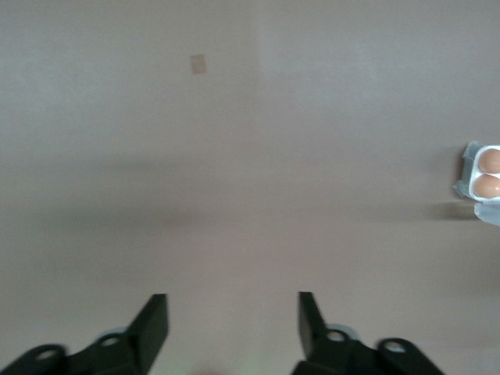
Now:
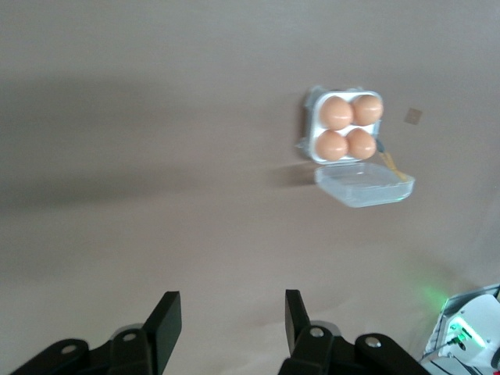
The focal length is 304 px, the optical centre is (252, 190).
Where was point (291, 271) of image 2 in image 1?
[440, 299]
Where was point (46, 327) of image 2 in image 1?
[246, 309]
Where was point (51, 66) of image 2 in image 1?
[300, 126]
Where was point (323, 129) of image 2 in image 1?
[481, 173]
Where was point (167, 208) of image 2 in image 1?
[349, 227]
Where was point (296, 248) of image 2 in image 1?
[446, 277]
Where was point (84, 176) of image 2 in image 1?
[301, 197]
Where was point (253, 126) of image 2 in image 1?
[420, 169]
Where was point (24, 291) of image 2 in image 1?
[242, 277]
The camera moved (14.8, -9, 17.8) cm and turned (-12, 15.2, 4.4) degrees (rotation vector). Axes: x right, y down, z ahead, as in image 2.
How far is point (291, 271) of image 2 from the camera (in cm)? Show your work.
Same point in image 1: (440, 299)
Lens distortion: small
Corrected for the turn = (440, 299) rotated by (12, -15.2, -4.4) degrees = (341, 214)
Disparity in y = 214 - 271 = -57 px
Pixels from centre = 214 - 190 = 24 px
Depth = (focal length · move down - pixels from centre · move ahead) / disparity = (304 · (-9) - 24 · 17.8) / (-57) = (-2736 - 427.2) / (-57) = -3163.2 / (-57) = 55.5 cm
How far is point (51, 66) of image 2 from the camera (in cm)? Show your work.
Same point in image 1: (300, 126)
Lens distortion: small
Corrected for the turn = (300, 126) rotated by (12, -15.2, -4.4) degrees = (211, 55)
Disparity in x = 211 - 51 = 160 px
Pixels from centre = 211 - 252 = -41 px
Depth = (focal length · move right - pixels from centre · move ahead) / disparity = (304 · 14.8 - (-41) · 17.8) / 160 = (4499.2 - (-729.8)) / 160 = 5229 / 160 = 32.7 cm
